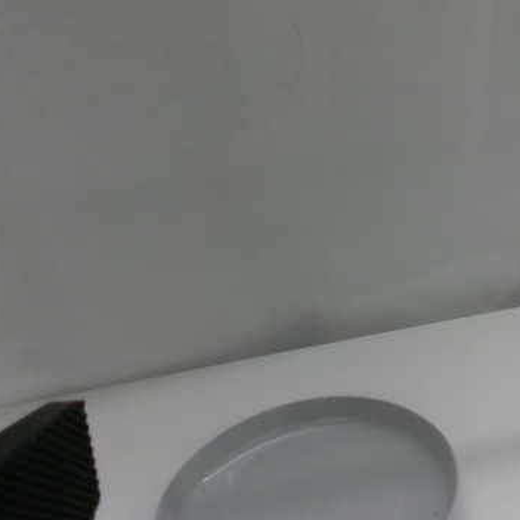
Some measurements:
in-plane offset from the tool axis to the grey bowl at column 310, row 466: 3.0cm to the left and 21.2cm down.
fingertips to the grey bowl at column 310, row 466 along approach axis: 28.2cm.
